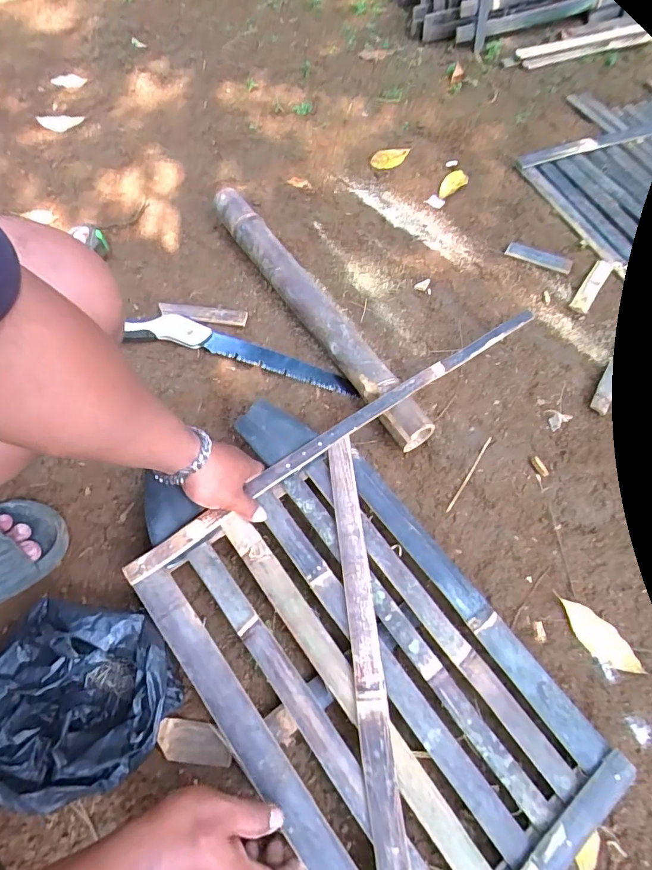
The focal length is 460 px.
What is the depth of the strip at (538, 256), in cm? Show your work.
Endpoints: (506, 247), (571, 268)
True size ≈ 12.2 cm
Apparent size = √((571 − 506)² + (268 − 247)²) = 68 px
Distance from the camera = focal length × true size ÷ apparent size = 460 × 12.2 ÷ 68 = 82.5 cm
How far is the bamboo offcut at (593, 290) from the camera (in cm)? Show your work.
Endpoints: (607, 262), (576, 313)
True size ≈ 10.2 cm
Apparent size = √((607 − 576)² + (313 − 262)²) = 60 px
Distance from the camera = focal length × true size ÷ apparent size = 460 × 10.2 ÷ 60 = 78.2 cm
